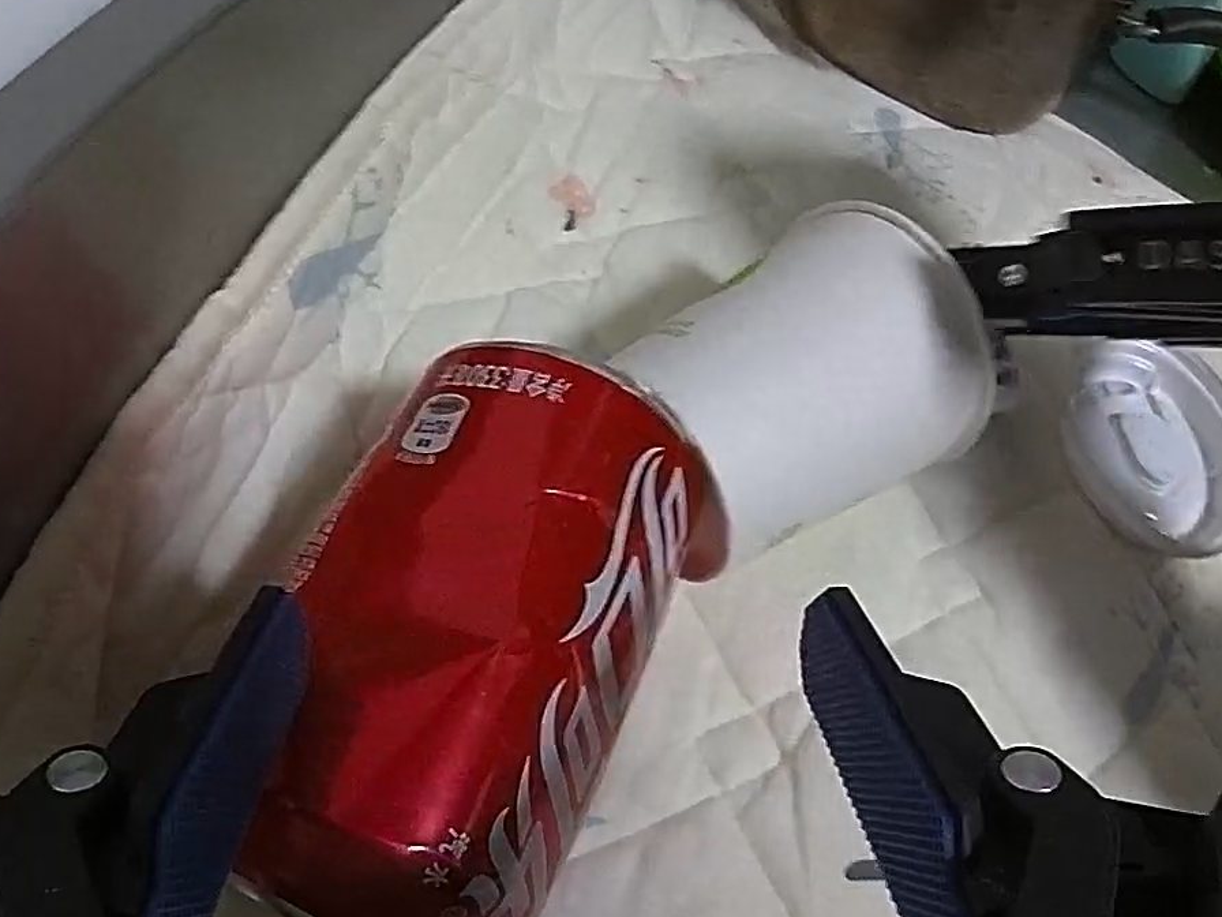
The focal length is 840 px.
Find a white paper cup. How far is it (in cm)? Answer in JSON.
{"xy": [820, 389], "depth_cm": 17.2}
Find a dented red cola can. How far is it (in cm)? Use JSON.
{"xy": [465, 662], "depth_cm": 11.8}
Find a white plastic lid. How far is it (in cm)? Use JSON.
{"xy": [1159, 456], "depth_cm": 24.2}
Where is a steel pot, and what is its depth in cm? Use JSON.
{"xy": [941, 4], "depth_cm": 30.4}
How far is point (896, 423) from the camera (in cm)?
17.8
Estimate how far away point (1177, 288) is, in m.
0.130
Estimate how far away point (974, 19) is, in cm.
30.2
